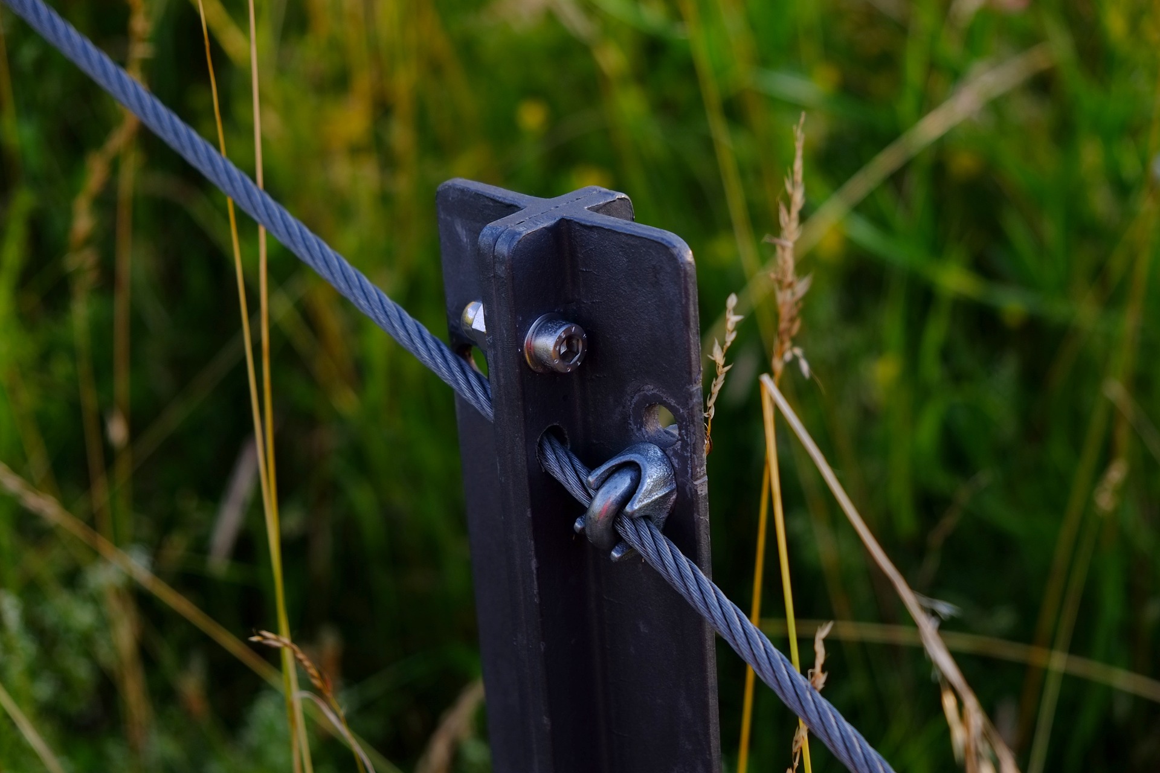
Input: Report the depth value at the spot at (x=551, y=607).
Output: The spot at (x=551, y=607) is at a depth of 383 mm.
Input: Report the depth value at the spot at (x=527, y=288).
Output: The spot at (x=527, y=288) is at a depth of 364 mm.
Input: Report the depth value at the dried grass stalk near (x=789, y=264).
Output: The dried grass stalk near (x=789, y=264) is at a depth of 448 mm.
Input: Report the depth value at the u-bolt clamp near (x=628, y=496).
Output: The u-bolt clamp near (x=628, y=496) is at a depth of 361 mm.
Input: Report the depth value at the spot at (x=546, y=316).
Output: The spot at (x=546, y=316) is at a depth of 368 mm.
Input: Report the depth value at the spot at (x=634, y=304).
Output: The spot at (x=634, y=304) is at a depth of 361 mm.
